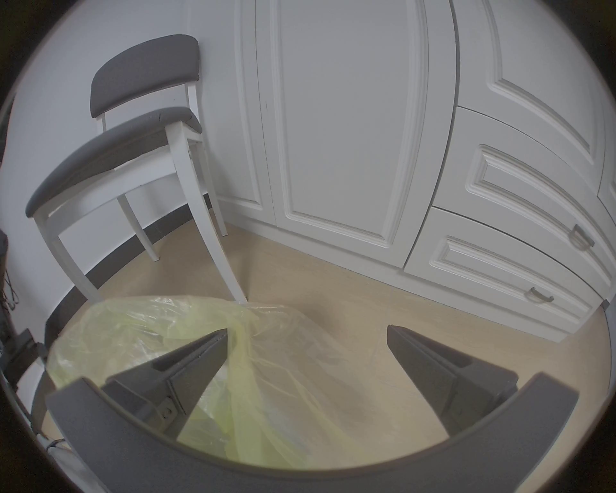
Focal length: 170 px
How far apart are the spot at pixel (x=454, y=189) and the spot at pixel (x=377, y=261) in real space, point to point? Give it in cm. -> I get 25 cm.
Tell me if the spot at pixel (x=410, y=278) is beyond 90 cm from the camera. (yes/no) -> no
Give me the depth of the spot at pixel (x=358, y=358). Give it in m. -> 0.31 m from the camera.
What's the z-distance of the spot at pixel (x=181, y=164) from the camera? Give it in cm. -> The depth is 19 cm.
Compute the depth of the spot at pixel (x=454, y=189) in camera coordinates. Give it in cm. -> Maybe 23 cm.
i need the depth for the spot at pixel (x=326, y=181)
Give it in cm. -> 36 cm from the camera.
